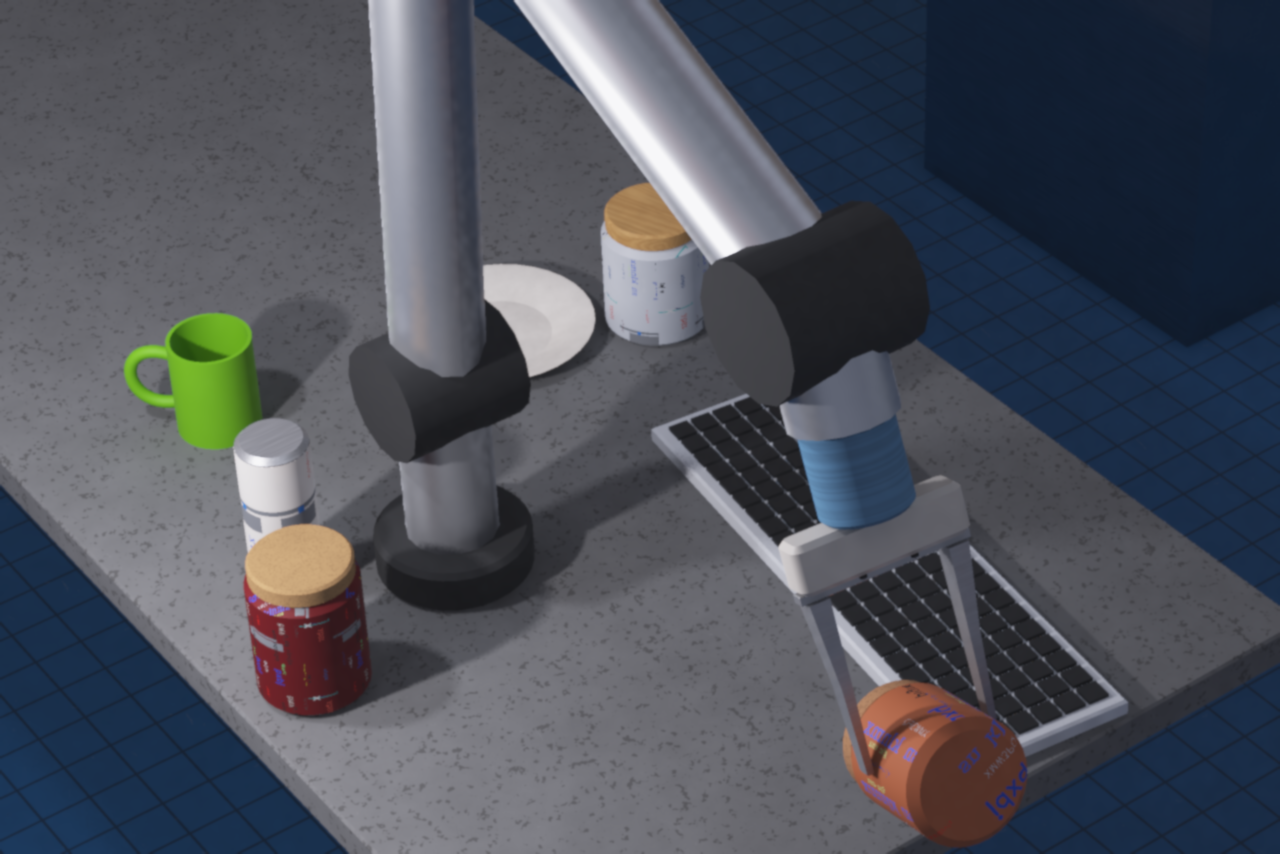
<question>How far does the camera sit from the jar seen at (307, 620), in meters? Leave out the unit.</question>
<answer>2.4</answer>
<question>Compute the depth of pixel (273, 1) in camera coordinates. [meters] Leave out the unit.</question>
<answer>3.2</answer>
<question>What distance is there between the mug seen at (205, 379) and the jar seen at (307, 620), in meters? Leave out the unit.</question>
<answer>0.3</answer>
<question>Give the depth of pixel (450, 527) relative to the camera. [meters] Leave out the unit.</question>
<answer>2.5</answer>
<question>The mug seen at (205, 379) and pixel (1086, 47): which of them is farther from the lens?</question>
<answer>pixel (1086, 47)</answer>
